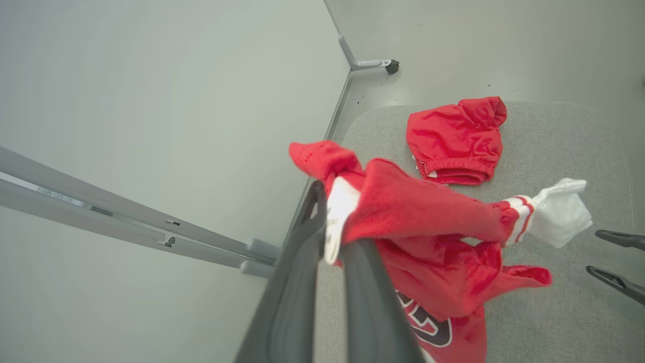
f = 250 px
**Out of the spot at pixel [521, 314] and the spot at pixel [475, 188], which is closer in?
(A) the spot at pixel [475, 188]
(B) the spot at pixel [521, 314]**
(B)

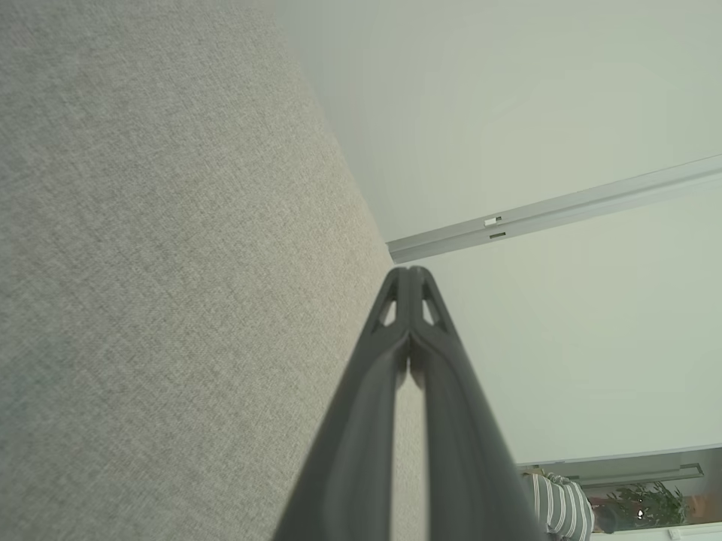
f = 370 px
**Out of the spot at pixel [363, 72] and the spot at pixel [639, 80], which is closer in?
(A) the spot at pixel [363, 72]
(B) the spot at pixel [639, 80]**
(B)

